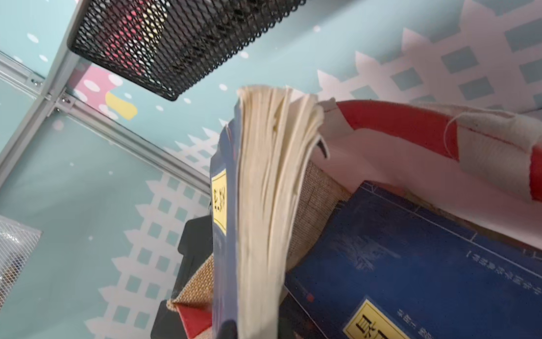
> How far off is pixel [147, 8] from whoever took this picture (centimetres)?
18.2
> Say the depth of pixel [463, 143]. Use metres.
0.178
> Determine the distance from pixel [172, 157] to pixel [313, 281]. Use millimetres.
601
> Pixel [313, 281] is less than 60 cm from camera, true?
Yes
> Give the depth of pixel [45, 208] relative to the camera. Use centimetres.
64.9
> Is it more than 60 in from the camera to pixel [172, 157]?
No
